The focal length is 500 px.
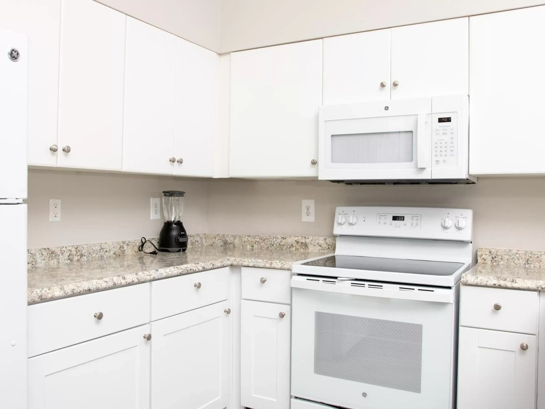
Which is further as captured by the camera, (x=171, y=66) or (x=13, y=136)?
(x=171, y=66)

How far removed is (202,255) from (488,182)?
147cm

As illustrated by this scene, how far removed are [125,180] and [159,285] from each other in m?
0.81

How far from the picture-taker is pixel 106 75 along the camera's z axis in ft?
6.86

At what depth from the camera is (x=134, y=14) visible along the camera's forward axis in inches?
87.4

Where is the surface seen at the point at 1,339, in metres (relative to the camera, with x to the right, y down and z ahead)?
(-0.74, 0.37, 1.34)

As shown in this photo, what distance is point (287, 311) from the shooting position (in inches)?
91.3

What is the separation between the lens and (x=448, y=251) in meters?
2.40

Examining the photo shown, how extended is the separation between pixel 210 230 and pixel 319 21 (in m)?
1.43

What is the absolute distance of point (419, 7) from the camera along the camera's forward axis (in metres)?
2.26

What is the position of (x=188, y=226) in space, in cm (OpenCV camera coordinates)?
(-52, 13, 306)

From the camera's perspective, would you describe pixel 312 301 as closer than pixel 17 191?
No

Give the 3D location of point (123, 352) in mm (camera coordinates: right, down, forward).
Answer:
(-563, 560, 1867)

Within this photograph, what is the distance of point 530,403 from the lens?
6.12ft

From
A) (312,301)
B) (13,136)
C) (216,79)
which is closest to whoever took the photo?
(13,136)

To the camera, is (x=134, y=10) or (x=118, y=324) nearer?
(x=118, y=324)

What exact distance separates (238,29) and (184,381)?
1.83 metres

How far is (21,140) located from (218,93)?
1.52 m

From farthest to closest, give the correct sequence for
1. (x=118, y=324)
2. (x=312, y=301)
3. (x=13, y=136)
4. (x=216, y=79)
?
(x=216, y=79) > (x=312, y=301) > (x=118, y=324) > (x=13, y=136)

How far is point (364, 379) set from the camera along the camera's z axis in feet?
6.86

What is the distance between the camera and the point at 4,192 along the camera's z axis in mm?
1332

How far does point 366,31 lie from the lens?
7.83 ft

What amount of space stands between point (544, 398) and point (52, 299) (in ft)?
5.84
